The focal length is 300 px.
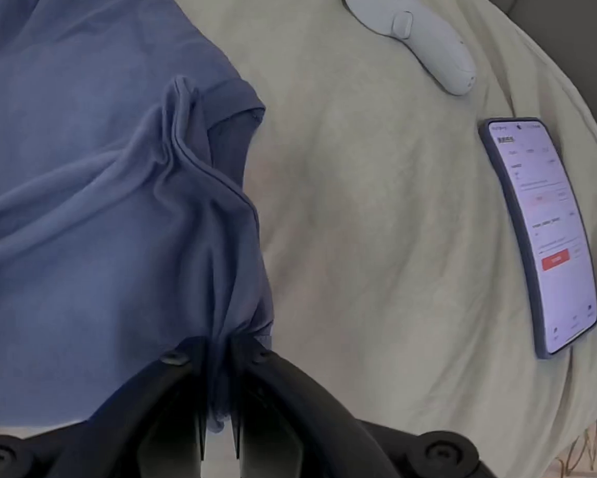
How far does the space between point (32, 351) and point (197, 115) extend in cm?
15.4

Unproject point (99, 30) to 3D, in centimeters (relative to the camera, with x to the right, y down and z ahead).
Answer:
(-13.2, -14.8, 13.8)

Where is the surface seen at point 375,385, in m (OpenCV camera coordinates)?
(0.037, 0.065, 0.124)

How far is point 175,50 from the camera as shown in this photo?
138 mm

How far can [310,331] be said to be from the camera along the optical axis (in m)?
0.125

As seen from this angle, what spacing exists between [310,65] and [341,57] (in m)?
0.026

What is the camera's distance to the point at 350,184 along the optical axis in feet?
0.482

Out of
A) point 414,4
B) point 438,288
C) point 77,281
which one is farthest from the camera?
point 414,4

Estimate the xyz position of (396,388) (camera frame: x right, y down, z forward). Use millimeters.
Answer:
(48, 68, 125)

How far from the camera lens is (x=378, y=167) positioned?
0.153m

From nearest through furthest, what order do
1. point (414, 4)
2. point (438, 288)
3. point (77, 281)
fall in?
point (77, 281) < point (438, 288) < point (414, 4)

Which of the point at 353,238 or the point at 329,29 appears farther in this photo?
the point at 329,29

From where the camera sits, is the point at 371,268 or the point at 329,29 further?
the point at 329,29

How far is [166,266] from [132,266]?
0.016 metres

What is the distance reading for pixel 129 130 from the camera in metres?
0.124

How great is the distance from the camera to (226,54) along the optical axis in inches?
6.08

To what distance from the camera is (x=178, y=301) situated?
122mm

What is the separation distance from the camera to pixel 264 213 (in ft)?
0.442

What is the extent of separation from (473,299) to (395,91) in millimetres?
131

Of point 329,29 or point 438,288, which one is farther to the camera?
point 329,29

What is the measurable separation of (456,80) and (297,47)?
0.369ft

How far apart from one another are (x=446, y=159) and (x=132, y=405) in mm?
189

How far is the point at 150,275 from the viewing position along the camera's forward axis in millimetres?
117
